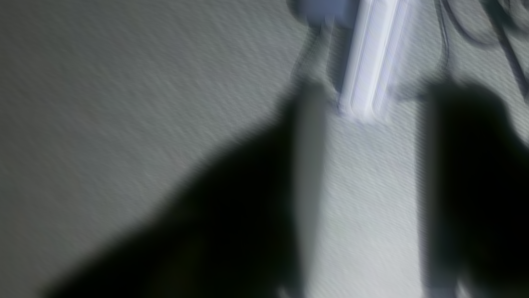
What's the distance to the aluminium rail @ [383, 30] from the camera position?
approximately 59.6 cm
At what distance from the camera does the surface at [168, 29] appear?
approximately 67.8 cm
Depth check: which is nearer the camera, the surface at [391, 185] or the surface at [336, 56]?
the surface at [336, 56]
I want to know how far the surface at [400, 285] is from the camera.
approximately 102.4 cm
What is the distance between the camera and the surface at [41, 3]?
approximately 66.9 cm
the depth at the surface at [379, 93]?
approximately 65.6 cm
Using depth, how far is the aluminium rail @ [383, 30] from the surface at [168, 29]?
approximately 27.1 cm
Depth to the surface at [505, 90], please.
approximately 69.2 cm
